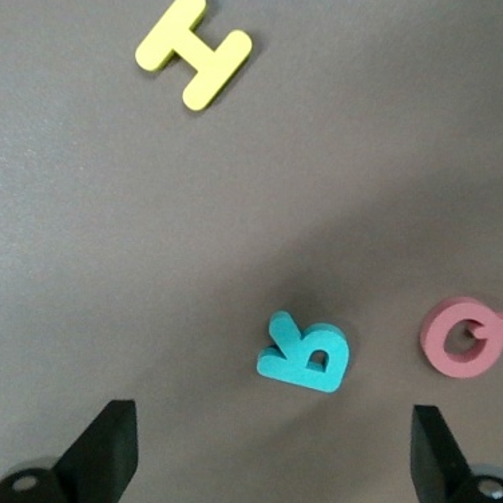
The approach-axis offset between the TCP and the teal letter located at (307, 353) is 4 cm.
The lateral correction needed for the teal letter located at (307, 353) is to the right.
